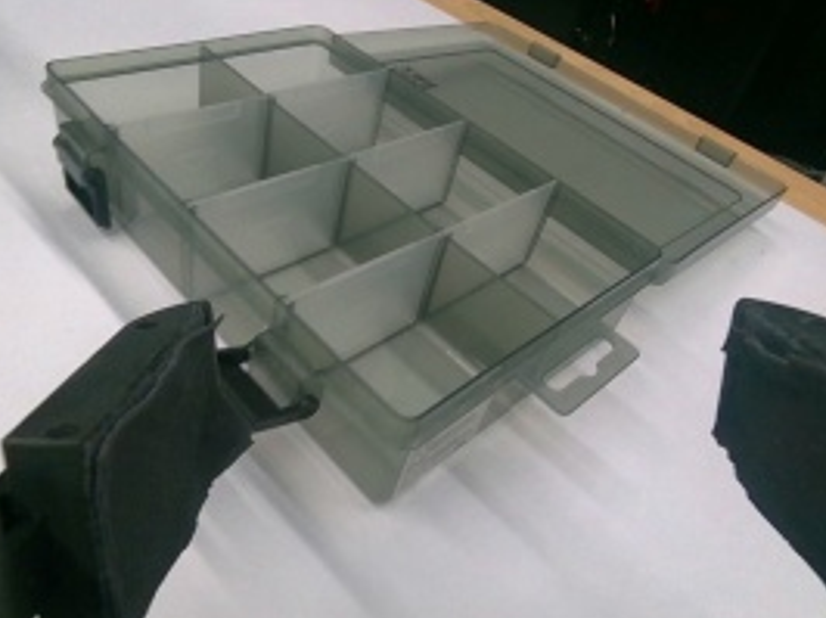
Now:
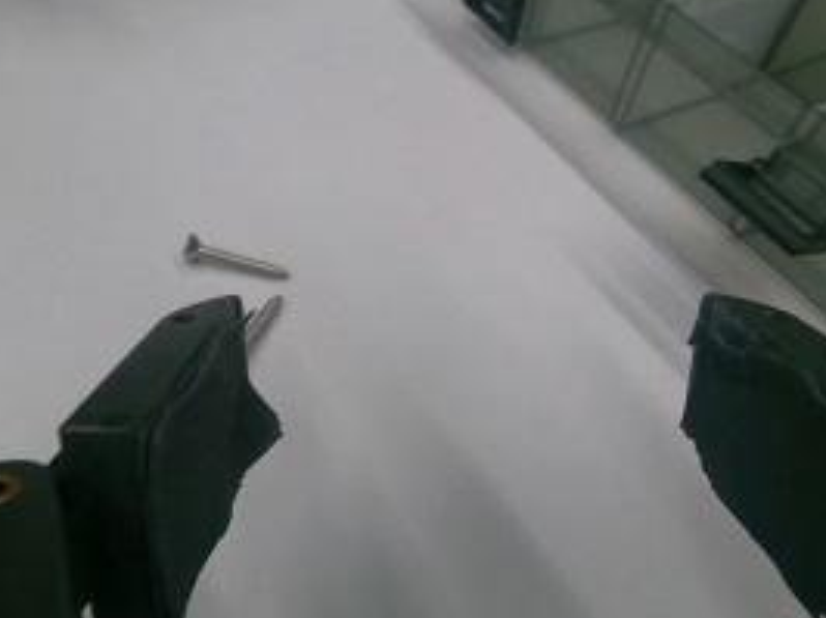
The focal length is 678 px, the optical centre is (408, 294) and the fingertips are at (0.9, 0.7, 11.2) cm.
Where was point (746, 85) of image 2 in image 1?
[242, 280]
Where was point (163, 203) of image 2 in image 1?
out of view
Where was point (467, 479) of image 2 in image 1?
out of view
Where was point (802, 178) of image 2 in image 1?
[278, 360]
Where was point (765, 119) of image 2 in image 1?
[260, 309]
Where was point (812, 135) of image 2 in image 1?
[286, 322]
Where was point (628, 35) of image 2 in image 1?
[174, 231]
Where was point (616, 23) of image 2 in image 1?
[164, 219]
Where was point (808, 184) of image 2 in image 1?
[282, 365]
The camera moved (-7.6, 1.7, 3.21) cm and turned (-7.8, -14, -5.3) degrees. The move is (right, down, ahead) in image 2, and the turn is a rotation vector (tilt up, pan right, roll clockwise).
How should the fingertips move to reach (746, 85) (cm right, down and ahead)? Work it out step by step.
Match in image 1: (242, 280)
Lens distortion: small
With the camera's turn undone = (242, 280) rotated by (7.8, 14, 5.3) degrees = (416, 181)
Shift in x = 416 - 746 = -330 px
Pixels from centre = 416 - 408 = 8 px
Depth = (focal length × move right - pixels from centre × move ahead) / shift = (678 × (-7.6) - 8 × 3.21) / (-330) = (-5152.8 - 25.68) / (-330) = -5178.48 / (-330) = 15.7 cm
Right of the camera = (x - centre x) × depth / focal length = (746 - 408) × 15.7 / 678 = 7.8 cm
Down from the camera = (y - centre y) × depth / focal length = (85 - 294) × 15.7 / 678 = -4.8 cm
From the fingertips = (right, down, depth) - fingertips = (7.8, -4.8, 15.7) - (0.9, 0.7, 11.2) = (6.9, -5.5, 4.5) cm
Between the fingers? no
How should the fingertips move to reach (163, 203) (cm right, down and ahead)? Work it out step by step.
Match in image 1: out of view, so can't triangulate
Estimated depth ≈ 17.1 cm
Right of the camera = (x - centre x) × depth / focal length = (163 - 408) × 17.1 / 678 = -6.2 cm
Down from the camera = (y - centre y) × depth / focal length = (203 - 294) × 17.1 / 678 = -2.3 cm
From the fingertips = (right, down, depth) - fingertips = (-6.2, -2.3, 17.1) - (0.9, 0.7, 11.2) = (-7.1, -3.0, 5.9) cm
Between the fingers? no
